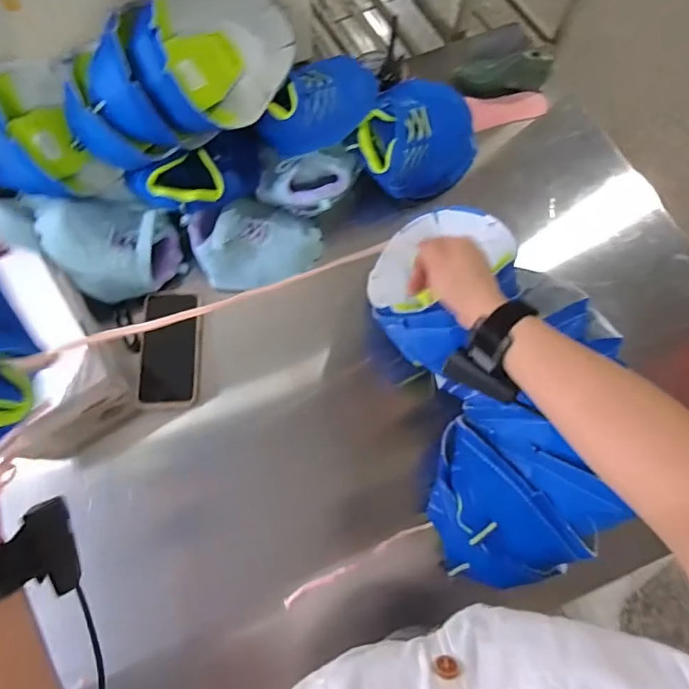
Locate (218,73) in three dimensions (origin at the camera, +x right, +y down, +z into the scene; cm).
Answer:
(-15.9, -33.3, 58.1)

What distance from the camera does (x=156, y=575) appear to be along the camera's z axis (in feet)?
1.95

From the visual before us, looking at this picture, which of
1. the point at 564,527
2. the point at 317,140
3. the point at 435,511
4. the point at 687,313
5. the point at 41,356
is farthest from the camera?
the point at 687,313

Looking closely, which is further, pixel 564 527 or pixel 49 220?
pixel 49 220

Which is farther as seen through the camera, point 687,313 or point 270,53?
point 687,313

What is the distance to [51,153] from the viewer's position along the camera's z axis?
59.3cm

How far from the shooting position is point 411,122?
666 millimetres

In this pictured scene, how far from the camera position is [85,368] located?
53.7 centimetres

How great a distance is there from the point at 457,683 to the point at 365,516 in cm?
40.1

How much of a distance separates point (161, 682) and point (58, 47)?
784 millimetres

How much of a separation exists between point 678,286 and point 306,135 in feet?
1.79

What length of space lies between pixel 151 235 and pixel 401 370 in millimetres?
384

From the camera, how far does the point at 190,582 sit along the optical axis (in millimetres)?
608

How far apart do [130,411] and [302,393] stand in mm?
232

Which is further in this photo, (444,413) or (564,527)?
(444,413)

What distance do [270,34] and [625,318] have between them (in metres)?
0.61

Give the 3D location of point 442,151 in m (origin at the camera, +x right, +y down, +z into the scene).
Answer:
(0.132, -0.274, 0.698)

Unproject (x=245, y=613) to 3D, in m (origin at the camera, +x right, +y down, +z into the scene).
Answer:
(-0.130, 0.338, 0.618)

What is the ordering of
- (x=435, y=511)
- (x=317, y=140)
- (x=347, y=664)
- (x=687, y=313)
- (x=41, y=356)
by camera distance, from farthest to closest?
(x=687, y=313) > (x=317, y=140) > (x=435, y=511) > (x=41, y=356) > (x=347, y=664)

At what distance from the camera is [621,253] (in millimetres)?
716

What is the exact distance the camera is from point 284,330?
0.67m

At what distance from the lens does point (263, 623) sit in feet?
2.03

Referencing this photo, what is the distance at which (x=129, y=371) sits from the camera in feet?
2.09
